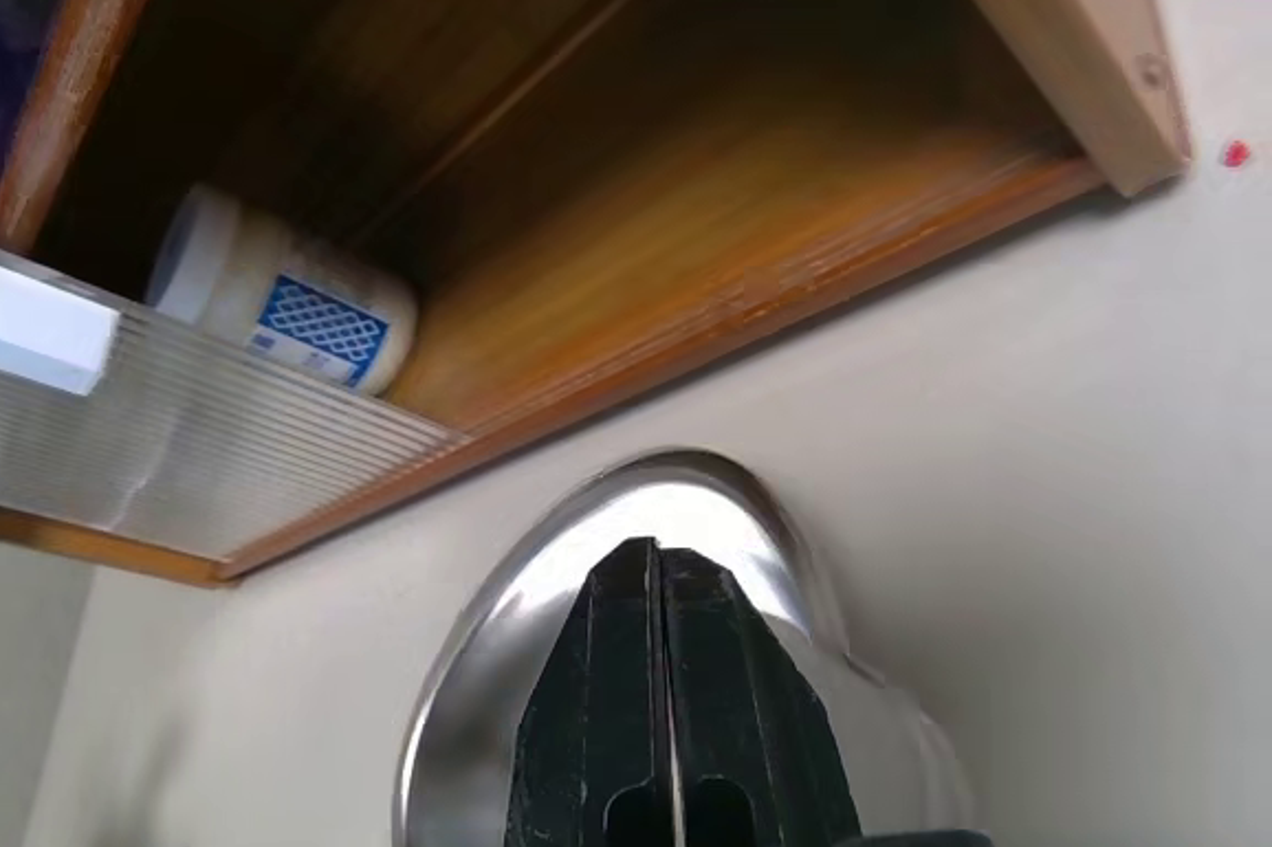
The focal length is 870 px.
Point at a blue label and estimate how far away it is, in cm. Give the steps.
Position in the image: (300, 313)
Opposite edges: (264, 306), (375, 355)
Span in the image = √((375 - 264)² + (355 - 306)²) = 121 px
Real span ≈ 4.9 cm
Depth = focal length · real span / span in the image = 870 · 4.9 / 121 = 35.2 cm
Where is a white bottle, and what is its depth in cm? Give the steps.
Position in the image: (238, 276)
Opposite edges: (166, 242), (410, 349)
Span in the image = √((410 - 166)² + (349 - 242)²) = 266 px
Real span ≈ 10.2 cm
Depth = focal length · real span / span in the image = 870 · 10.2 / 266 = 33.4 cm
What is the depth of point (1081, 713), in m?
0.161
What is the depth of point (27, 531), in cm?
39.7
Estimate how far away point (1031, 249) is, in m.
0.194
